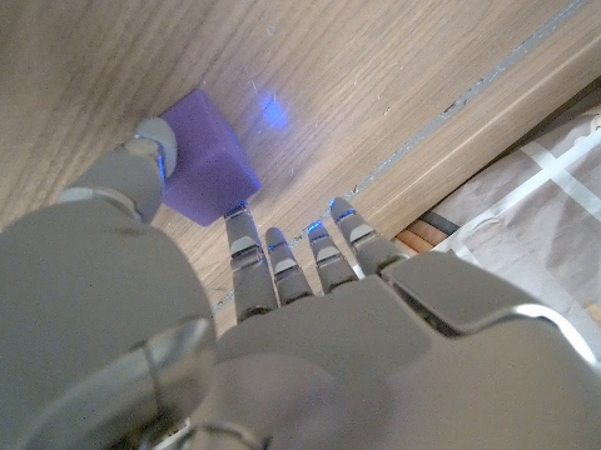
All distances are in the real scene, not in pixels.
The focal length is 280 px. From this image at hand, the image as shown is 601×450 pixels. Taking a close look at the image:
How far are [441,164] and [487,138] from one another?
69mm

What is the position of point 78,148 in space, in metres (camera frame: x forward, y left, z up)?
(0.132, 0.107, 0.034)

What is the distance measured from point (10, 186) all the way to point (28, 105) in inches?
1.76

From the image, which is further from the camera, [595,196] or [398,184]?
[595,196]

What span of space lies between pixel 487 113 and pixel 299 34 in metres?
0.270

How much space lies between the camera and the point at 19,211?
141mm

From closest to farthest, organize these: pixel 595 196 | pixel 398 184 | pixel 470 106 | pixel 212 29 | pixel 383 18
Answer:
pixel 212 29, pixel 383 18, pixel 470 106, pixel 398 184, pixel 595 196

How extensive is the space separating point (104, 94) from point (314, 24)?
0.343ft

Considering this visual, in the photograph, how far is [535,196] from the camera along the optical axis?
421mm

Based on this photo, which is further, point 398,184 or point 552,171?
point 552,171

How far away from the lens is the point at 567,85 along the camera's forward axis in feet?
1.200

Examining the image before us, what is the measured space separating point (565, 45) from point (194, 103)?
1.173 feet

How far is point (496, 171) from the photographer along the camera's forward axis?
0.447 metres

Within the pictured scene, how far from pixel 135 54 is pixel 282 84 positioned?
7.5cm

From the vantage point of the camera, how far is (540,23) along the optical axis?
23.7 cm

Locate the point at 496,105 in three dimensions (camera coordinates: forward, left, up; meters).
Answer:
(0.313, -0.211, 0.118)

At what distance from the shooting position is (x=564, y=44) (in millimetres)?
281

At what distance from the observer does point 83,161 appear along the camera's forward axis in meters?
0.139

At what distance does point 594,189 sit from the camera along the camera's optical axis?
0.388 m

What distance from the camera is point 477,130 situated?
0.342 metres

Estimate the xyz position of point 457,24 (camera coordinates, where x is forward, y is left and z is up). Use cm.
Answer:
(19.3, -10.4, 12.3)

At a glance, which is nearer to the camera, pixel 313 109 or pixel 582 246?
pixel 313 109

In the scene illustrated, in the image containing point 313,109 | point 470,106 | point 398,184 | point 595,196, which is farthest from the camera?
point 595,196
